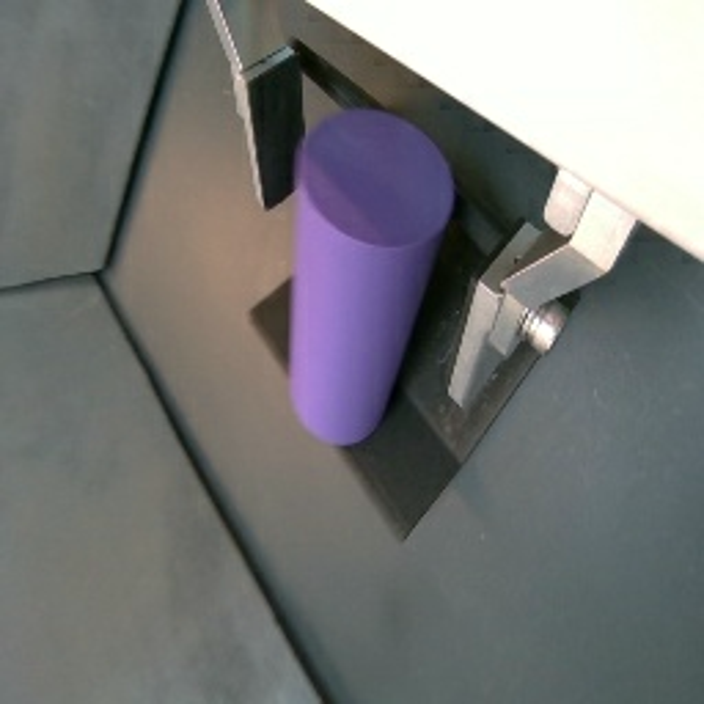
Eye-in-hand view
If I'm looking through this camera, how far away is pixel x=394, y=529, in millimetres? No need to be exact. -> 194 mm
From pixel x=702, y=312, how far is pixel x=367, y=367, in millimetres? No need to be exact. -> 127 mm
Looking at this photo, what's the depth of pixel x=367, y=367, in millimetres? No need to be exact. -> 159 mm
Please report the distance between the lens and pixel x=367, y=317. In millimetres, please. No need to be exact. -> 141 mm
